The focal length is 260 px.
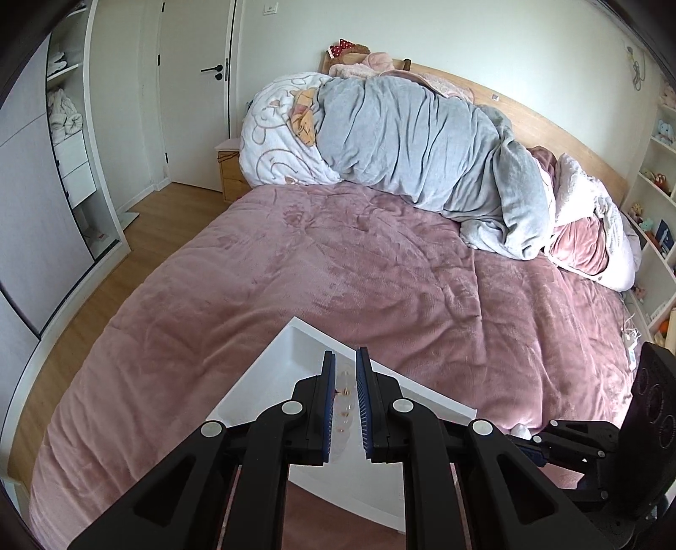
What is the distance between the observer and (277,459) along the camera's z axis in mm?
56

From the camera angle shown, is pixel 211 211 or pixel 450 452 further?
pixel 211 211

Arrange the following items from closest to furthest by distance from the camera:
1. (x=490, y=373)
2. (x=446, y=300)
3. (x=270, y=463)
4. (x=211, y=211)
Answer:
(x=270, y=463) < (x=490, y=373) < (x=446, y=300) < (x=211, y=211)

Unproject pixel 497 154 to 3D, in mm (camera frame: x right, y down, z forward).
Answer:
(493, -432, 622)

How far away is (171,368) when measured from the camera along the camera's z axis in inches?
13.00

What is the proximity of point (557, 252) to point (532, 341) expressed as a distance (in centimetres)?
50.7

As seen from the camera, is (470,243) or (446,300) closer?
(446,300)

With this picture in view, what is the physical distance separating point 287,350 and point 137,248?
1.60m

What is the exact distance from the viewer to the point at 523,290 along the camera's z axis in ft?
1.92

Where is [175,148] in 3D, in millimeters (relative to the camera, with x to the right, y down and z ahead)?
(-1397, -1211, 1614)

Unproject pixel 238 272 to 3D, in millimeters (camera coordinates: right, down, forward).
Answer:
(-206, -40, 492)

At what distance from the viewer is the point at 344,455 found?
32.0 cm

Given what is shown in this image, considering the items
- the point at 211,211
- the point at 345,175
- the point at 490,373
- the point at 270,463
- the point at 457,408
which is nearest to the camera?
the point at 270,463

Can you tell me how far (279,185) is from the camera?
2.524ft

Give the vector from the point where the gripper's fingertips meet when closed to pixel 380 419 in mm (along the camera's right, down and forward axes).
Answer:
(13, 6, -54)

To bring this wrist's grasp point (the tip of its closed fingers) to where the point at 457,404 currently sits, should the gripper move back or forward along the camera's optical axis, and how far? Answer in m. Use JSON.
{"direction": "forward", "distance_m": 0.168}

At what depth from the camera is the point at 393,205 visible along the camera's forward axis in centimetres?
81.6

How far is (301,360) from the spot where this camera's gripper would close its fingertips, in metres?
0.28

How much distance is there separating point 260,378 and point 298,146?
2.144 feet

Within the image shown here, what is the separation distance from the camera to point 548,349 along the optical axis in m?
0.46

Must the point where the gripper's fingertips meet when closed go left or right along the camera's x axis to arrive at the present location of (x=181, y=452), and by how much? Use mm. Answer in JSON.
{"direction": "left", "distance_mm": 45}

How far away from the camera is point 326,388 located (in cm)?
9.3

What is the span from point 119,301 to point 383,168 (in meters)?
1.44

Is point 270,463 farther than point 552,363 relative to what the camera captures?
No

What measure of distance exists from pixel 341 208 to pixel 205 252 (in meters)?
0.41

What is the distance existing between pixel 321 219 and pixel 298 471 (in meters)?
0.60

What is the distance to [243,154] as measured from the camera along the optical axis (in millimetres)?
715
